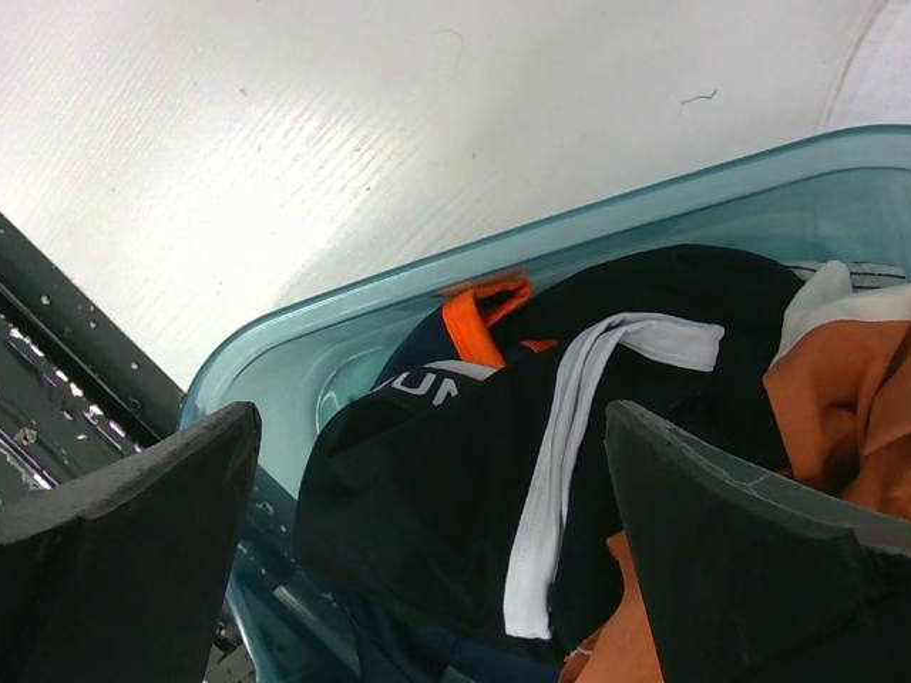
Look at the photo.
The white cloth at pixel [671, 340] is on the left or the right of the end effector?
Right
Can you tell how far the teal bin at pixel [901, 195] is from the camera, in centimetres? No need to be exact.
Approx. 23 centimetres
Horizontal alignment with the teal bin at pixel [901, 195] requires moving which way, left or right?
Right
Measured only along the gripper's pointing direction, how far away from the fingertips is the white cloth at pixel [671, 340], in centimetres? No need to be exact.
Approx. 7 centimetres
